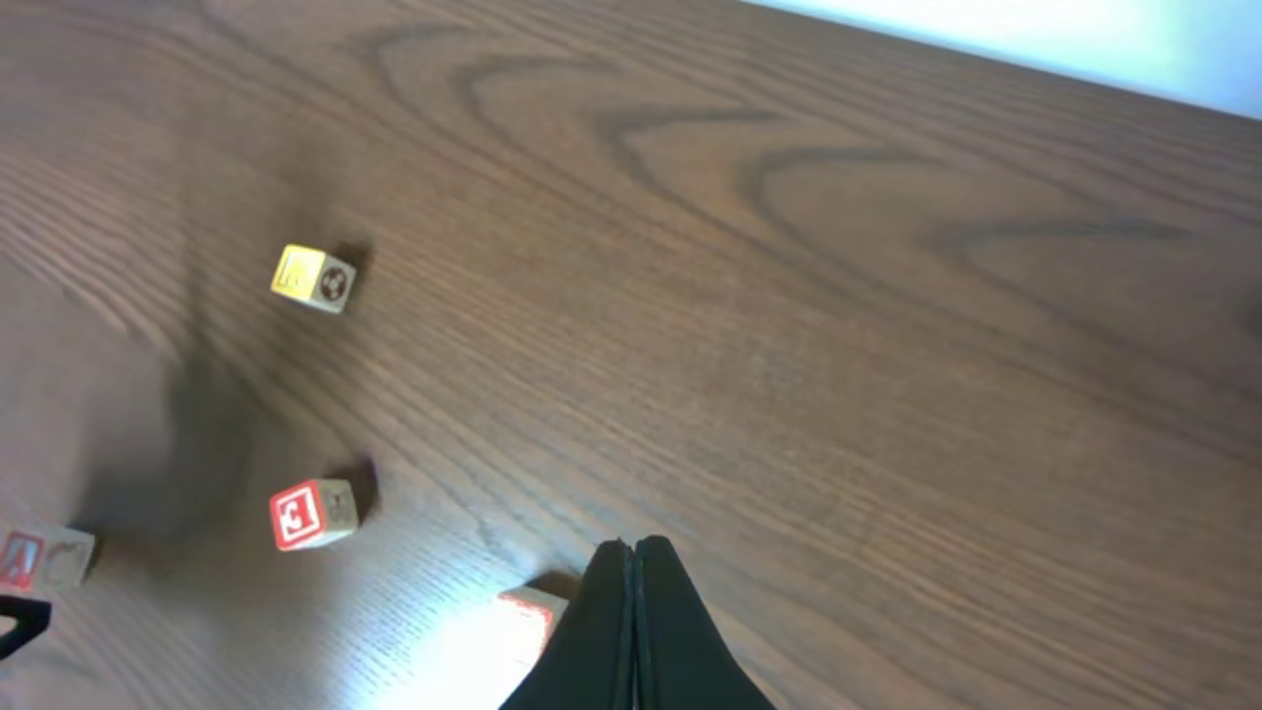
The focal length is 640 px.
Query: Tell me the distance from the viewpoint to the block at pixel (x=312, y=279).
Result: Around 14.7 in.
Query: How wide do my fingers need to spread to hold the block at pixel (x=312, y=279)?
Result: Looks like 1.2 in.
